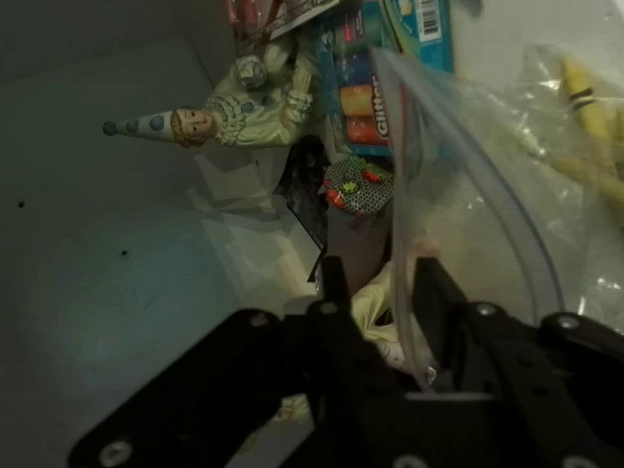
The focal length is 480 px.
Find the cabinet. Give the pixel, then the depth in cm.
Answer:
(58,279), 47.2 cm

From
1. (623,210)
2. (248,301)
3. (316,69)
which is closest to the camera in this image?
(623,210)

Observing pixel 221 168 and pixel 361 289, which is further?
pixel 221 168

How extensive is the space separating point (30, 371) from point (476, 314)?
0.46 m

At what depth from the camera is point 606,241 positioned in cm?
21.8

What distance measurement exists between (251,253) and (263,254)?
0.01 metres

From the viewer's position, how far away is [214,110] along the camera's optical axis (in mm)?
359

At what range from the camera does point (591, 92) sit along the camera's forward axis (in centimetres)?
21.1

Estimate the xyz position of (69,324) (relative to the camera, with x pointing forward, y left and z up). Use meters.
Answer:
(0.468, 0.243, -0.090)

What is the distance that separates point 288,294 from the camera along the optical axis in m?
0.54

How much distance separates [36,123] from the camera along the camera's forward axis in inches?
19.46

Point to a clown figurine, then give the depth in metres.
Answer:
(240, 111), 0.360 metres

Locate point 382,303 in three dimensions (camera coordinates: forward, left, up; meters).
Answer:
(0.339, -0.049, -0.049)

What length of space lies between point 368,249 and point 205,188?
26.9cm

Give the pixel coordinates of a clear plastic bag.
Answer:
[493,194]

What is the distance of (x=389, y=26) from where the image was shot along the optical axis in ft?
0.84

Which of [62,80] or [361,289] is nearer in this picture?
[361,289]

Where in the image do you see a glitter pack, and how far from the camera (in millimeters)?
(360, 97), 297 millimeters

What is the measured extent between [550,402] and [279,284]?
1.519 ft

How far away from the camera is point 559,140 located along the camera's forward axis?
8.54 inches

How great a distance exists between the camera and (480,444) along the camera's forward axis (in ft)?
0.28
